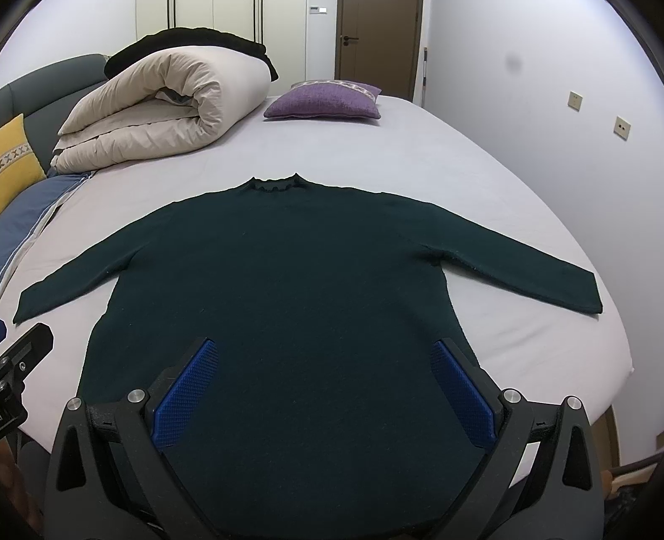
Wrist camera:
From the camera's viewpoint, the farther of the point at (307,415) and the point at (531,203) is the point at (531,203).
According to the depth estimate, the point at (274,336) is 28 cm from the camera.
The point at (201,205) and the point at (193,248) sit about 13 cm from each other.
